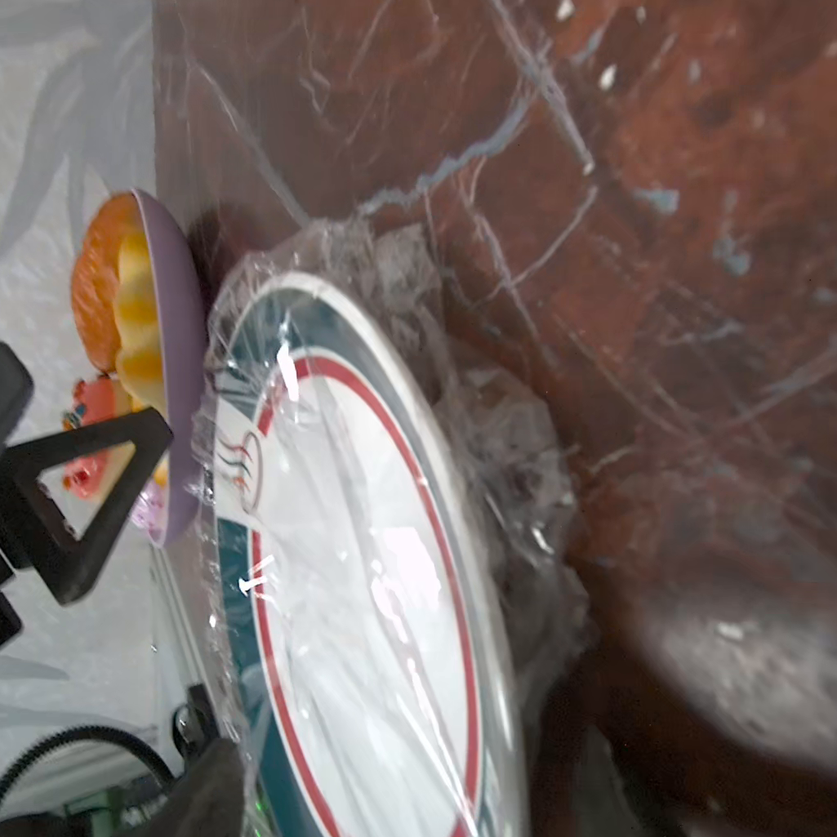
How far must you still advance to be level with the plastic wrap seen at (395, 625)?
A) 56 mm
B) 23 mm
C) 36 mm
C
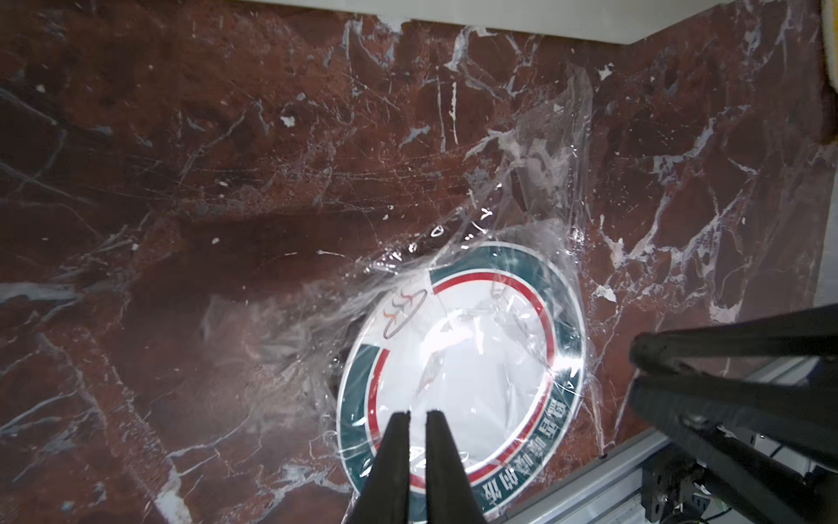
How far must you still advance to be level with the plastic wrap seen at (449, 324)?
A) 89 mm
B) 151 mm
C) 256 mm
A
